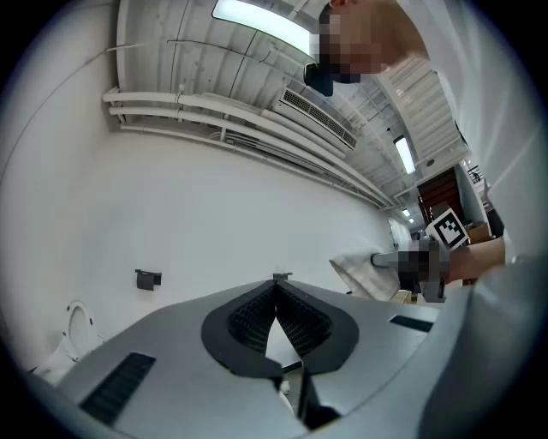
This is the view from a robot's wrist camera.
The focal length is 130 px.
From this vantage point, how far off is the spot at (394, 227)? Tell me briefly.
Maybe 4.16 metres.

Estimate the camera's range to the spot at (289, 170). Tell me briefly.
I'd say 2.19 metres.

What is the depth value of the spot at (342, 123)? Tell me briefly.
I'd estimate 1.74 metres.

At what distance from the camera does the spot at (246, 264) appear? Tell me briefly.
Estimated at 1.26 metres.

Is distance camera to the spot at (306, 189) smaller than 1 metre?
no

